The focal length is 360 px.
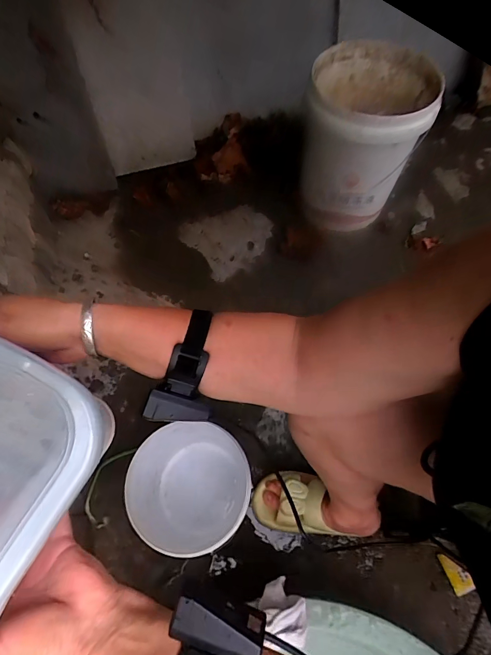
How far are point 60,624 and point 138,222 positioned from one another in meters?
0.956

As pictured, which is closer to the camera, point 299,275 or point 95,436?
point 95,436

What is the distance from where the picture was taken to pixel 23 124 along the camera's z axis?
36.05 inches

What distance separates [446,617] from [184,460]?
1.899 feet

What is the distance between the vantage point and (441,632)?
65.4 centimetres

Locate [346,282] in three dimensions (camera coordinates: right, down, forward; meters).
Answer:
(0.291, -0.129, 1.022)

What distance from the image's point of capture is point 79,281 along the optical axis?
99.5cm

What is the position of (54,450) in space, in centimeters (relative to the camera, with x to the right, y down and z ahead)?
(-18.0, 11.6, 33.4)

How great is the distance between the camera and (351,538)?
0.723 m

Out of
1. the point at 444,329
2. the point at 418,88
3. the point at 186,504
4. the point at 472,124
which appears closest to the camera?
the point at 444,329

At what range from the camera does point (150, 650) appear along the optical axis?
26.9 centimetres

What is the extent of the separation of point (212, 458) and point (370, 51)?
3.218ft

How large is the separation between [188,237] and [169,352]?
0.753m

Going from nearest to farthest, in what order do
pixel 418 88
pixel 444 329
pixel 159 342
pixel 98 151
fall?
pixel 444 329
pixel 159 342
pixel 418 88
pixel 98 151

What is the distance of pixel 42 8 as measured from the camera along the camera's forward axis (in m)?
0.769

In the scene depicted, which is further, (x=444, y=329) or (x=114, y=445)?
(x=114, y=445)

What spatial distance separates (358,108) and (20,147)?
875mm

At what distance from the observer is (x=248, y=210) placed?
108.0 cm

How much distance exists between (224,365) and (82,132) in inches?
34.45

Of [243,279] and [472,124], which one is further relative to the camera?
[472,124]

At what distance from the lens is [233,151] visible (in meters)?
1.066

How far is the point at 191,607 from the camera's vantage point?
26.3 cm

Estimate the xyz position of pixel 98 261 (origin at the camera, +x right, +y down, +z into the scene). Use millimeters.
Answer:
(-431, -192, 1039)
